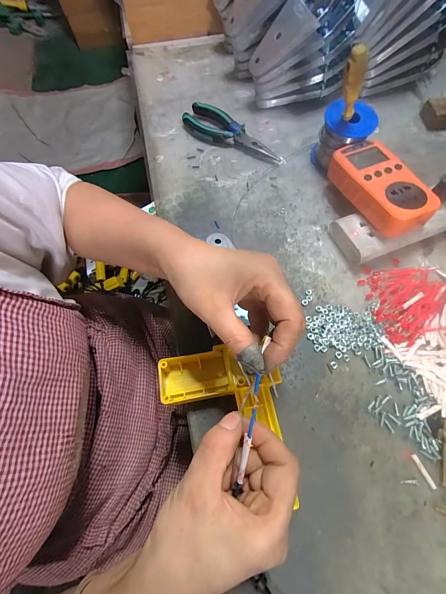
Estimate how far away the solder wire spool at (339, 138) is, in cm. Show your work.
Opposite edges: (311, 161), (373, 108)
Physical size: about 11.0 cm
Apparent size = sqrt((373 - 311)^2 + (161 - 108)^2) = 82 px
Focal length: about 280 px
Distance = focal length * physical size / apparent size = 280 * 11.0 / 82 = 37.6 cm
